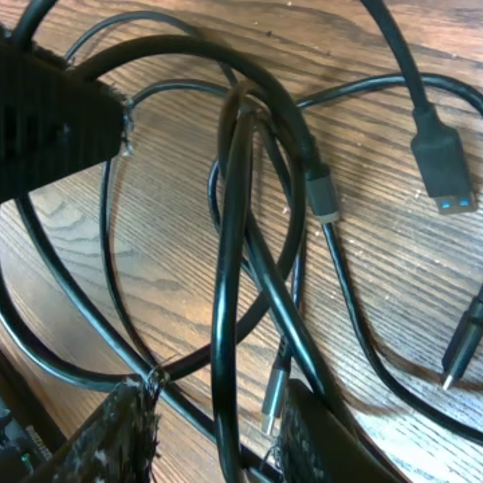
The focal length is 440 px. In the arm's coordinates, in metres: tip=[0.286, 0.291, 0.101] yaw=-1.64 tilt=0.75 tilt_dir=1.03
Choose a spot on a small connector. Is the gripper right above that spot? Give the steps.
Small connector: pixel (436, 142)
Where the gripper would land: (396, 301)
Error right in the image ~ 0.019 m
Error up in the image ~ 0.060 m
Image right, in the arm's axes = (cos(yaw), sin(yaw)) = (cos(-1.64), sin(-1.64)) = (-0.069, -0.998)
Image up, in the arm's axes = (-sin(yaw), cos(yaw)) = (0.998, -0.069)
Move = error right * image right + error up * image up = 0.019 * (-0.069, -0.998) + 0.060 * (0.998, -0.069) = (0.059, -0.023) m
Target = tip + move = (0.286, 0.291) + (0.059, -0.023) = (0.345, 0.268) m
Distance to move = sqrt(0.059**2 + (-0.023)**2) = 0.063 m
Lined up (within 0.02 m)? 0.063 >= 0.02, so no
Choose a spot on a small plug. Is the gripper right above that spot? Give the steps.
Small plug: pixel (463, 344)
Where the gripper would land: (396, 301)
Error right in the image ~ 0.027 m
Error up in the image ~ -0.010 m
Image right, in the arm's axes = (cos(yaw), sin(yaw)) = (cos(-1.64), sin(-1.64)) = (-0.069, -0.998)
Image up, in the arm's axes = (-sin(yaw), cos(yaw)) = (0.998, -0.069)
Move = error right * image right + error up * image up = 0.027 * (-0.069, -0.998) + (-0.010) * (0.998, -0.069) = (-0.012, -0.026) m
Target = tip + move = (0.286, 0.291) + (-0.012, -0.026) = (0.274, 0.265) m
Distance to move = sqrt((-0.012)**2 + (-0.026)**2) = 0.029 m
Lined up (within 0.02 m)? 0.029 >= 0.02, so no
